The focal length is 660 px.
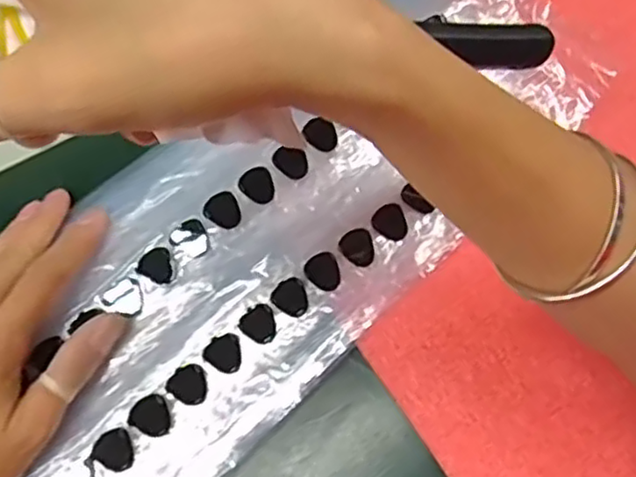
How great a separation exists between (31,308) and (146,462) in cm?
8.2

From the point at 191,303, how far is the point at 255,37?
0.201 m

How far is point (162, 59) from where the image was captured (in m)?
0.141

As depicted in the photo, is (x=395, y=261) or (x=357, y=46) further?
(x=395, y=261)

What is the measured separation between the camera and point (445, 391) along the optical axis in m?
0.295

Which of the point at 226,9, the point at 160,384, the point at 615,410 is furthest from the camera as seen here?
the point at 160,384

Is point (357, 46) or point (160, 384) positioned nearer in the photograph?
point (357, 46)

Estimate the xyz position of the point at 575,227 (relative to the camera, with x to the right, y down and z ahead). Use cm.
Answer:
(7.6, -0.3, 18.6)

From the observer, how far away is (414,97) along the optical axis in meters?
0.150

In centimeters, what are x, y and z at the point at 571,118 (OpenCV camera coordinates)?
(12.7, -6.0, 31.3)

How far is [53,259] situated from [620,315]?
242 mm

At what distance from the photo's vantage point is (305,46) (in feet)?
0.461

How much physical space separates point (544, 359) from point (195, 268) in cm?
16.6

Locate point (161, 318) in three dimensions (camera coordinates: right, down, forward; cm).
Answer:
(-6.9, 3.5, 32.3)

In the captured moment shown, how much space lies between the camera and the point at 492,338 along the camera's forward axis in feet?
0.979

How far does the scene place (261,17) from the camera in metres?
0.137

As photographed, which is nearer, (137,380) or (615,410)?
(615,410)

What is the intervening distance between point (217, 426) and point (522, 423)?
0.434 feet

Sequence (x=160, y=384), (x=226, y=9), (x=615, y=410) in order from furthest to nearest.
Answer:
(x=160, y=384) > (x=615, y=410) > (x=226, y=9)

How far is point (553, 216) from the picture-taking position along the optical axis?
0.599 ft

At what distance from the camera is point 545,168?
0.175 m

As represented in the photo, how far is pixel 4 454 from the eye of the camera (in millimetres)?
298

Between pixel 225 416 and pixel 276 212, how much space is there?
9.3 cm
